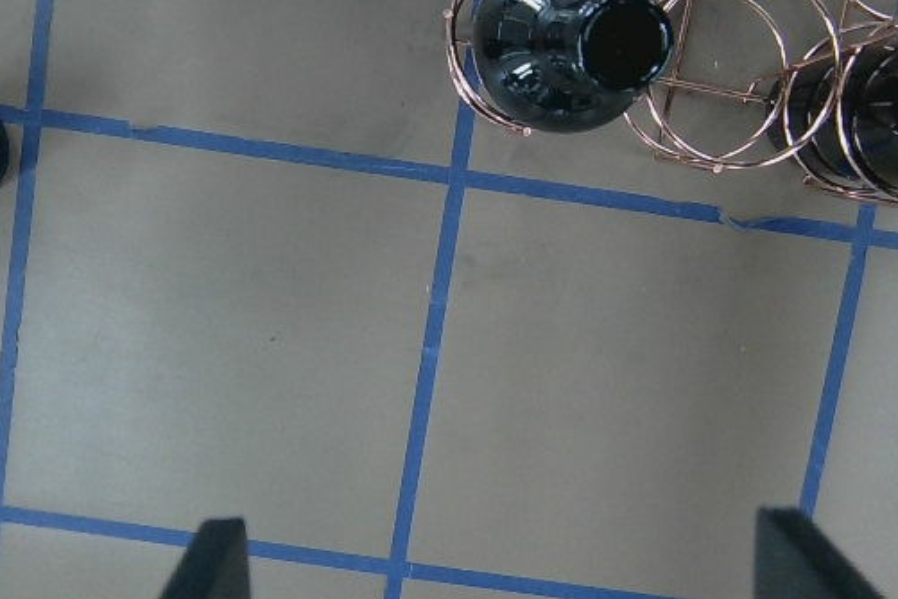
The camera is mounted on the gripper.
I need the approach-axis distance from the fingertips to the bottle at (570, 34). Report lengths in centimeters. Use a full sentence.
Only counting the approach direction, the bottle at (570, 34) is forward of the fingertip plane by 8.0 centimeters.
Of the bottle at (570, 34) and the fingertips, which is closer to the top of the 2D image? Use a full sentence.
The bottle at (570, 34) is closer to the top edge than the fingertips.
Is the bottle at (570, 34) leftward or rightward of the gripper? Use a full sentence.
Measured against the claw, the bottle at (570, 34) lies right.
